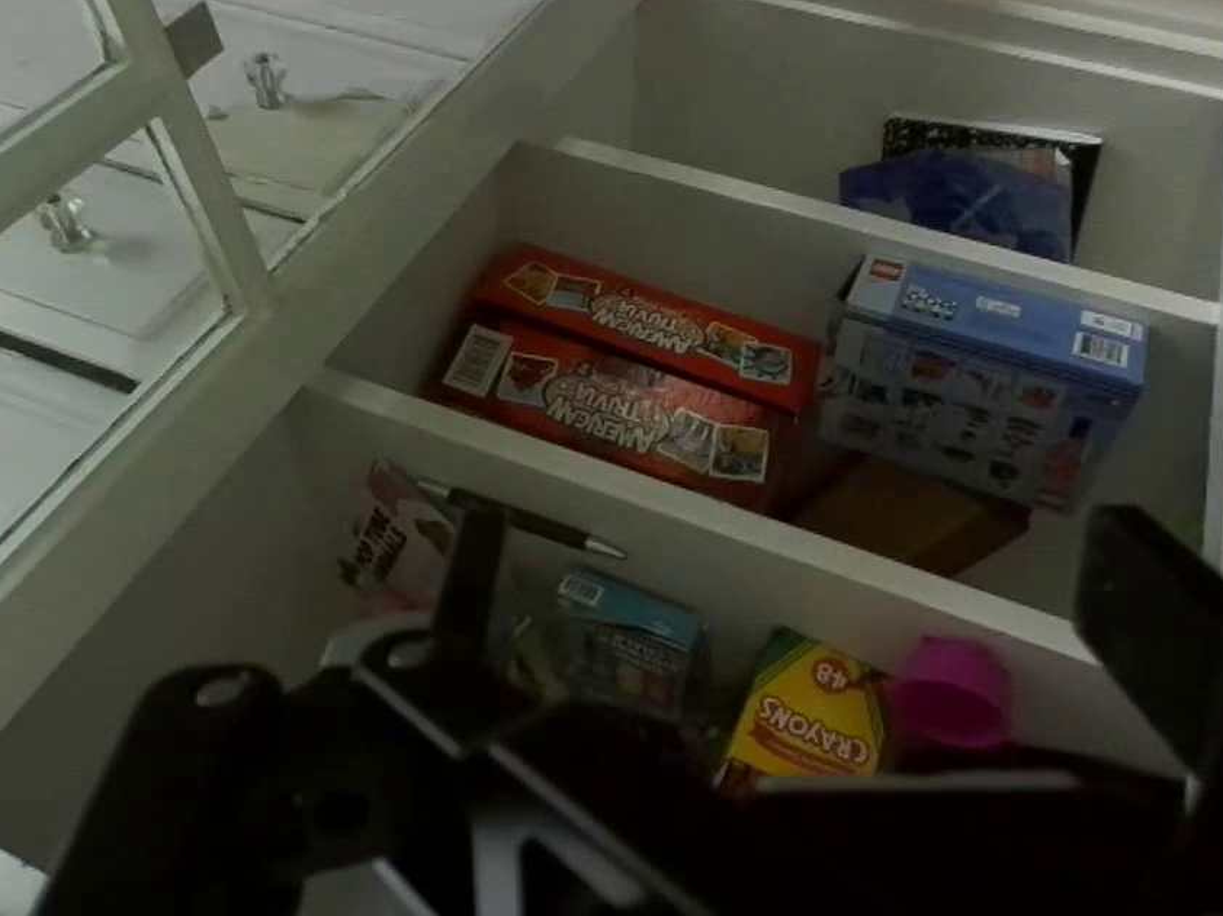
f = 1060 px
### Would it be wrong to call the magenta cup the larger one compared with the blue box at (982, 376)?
Yes.

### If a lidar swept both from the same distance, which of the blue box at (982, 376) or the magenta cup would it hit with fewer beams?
The magenta cup.

